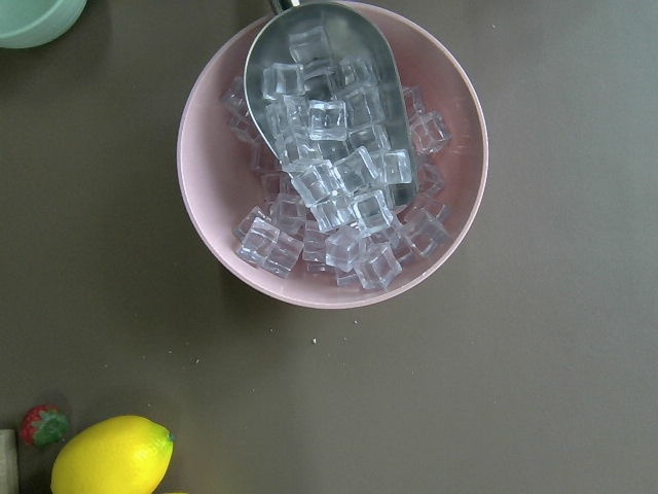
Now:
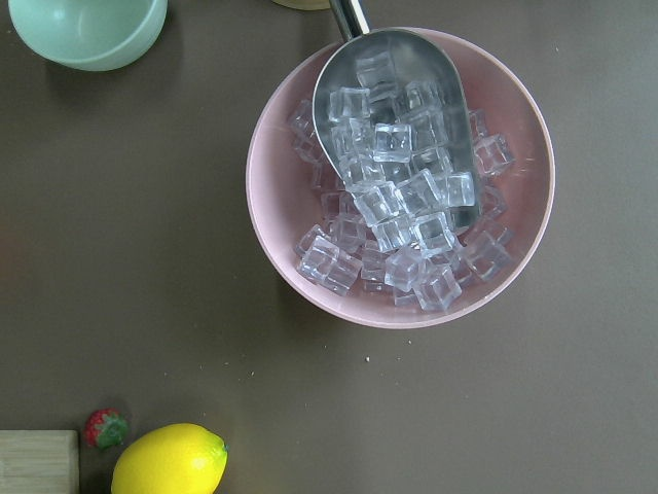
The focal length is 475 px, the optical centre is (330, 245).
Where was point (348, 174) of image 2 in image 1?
[284, 153]
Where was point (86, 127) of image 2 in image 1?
[8, 108]
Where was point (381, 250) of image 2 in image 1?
[321, 230]
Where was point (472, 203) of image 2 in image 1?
[409, 180]
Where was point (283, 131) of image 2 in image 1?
[217, 109]
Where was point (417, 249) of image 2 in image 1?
[356, 228]
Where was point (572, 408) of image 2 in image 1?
[512, 377]
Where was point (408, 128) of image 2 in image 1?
[343, 105]
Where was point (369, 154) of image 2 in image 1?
[306, 133]
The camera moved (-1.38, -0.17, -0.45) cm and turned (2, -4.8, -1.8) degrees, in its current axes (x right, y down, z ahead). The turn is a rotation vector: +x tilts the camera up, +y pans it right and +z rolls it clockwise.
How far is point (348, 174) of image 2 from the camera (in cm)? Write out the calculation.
Match in image 1: (284, 153)
Lens distortion: small
Corrected for the turn = (284, 153) rotated by (-2, 4.8, 1.8) degrees = (327, 170)
Shift in x = 327 - 348 = -21 px
Pixels from centre = 327 - 330 = -3 px
Depth = (focal length * move right - pixels from centre * move ahead) / shift = (475 * (-1.38) - (-3) * (-0.45)) / (-21) = (-655.5 - 1.35) / (-21) = -656.85 / (-21) = 31.3 cm
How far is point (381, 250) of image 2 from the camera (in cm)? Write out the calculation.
Match in image 1: (321, 230)
Lens distortion: small
Corrected for the turn = (321, 230) rotated by (-2, 4.8, 1.8) degrees = (361, 247)
Shift in x = 361 - 381 = -20 px
Pixels from centre = 361 - 330 = 31 px
Depth = (focal length * move right - pixels from centre * move ahead) / shift = (475 * (-1.38) - 31 * (-0.45)) / (-20) = (-655.5 - (-13.95)) / (-20) = -641.55 / (-20) = 32.1 cm
